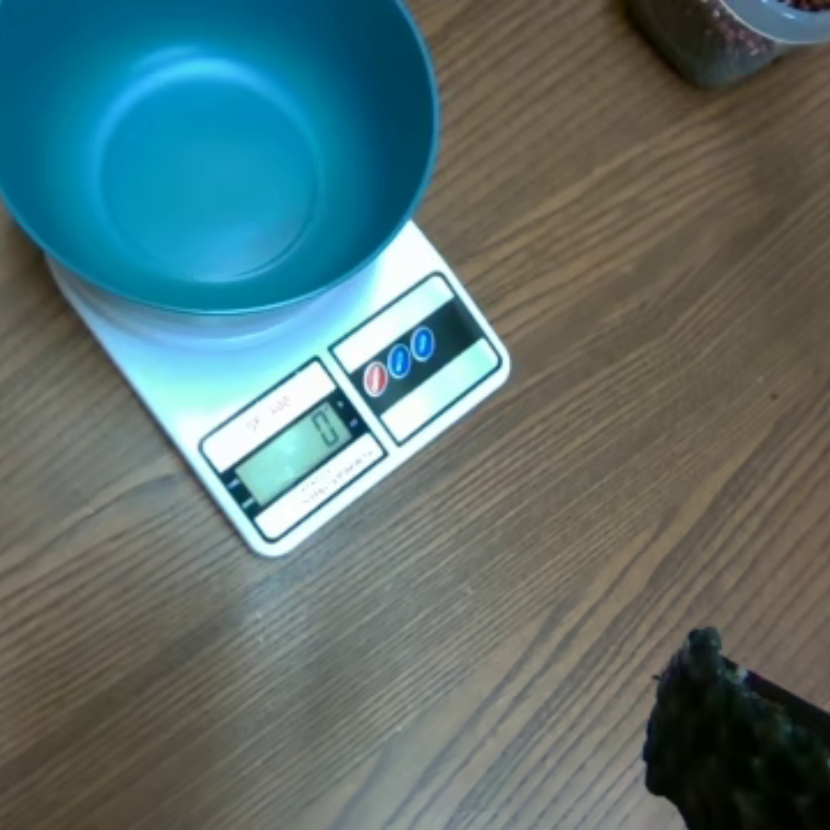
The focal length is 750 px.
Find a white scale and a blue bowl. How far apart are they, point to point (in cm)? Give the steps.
White scale: pixel (298, 395), depth ≈ 33.3 cm
Blue bowl: pixel (206, 130), depth ≈ 32.8 cm
Difference across the image ≈ 12.3 cm
Depth difference = 33.3 − 32.8 = 0.5 cm
Straight-line distance = √(difference across the image² + depth difference²) = √(12.3² + 0.5²) = 12.3 cm
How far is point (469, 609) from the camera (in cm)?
34.5
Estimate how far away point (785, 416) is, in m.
0.388
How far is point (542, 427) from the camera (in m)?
0.368
